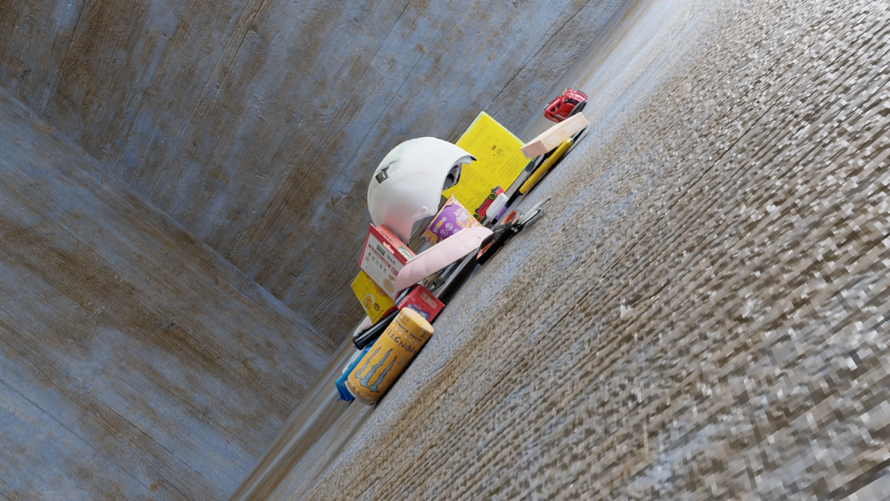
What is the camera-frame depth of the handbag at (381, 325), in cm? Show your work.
Edge pixels: (352, 342), (413, 288)
True span across the line of sight ≈ 18.2 cm
Span in the image = √((413 - 352)² + (342 - 288)²) = 81 px
Focal length ≈ 640 px
Depth = focal length · true span / span in the image = 640 · 18.2 / 81 = 143.8 cm
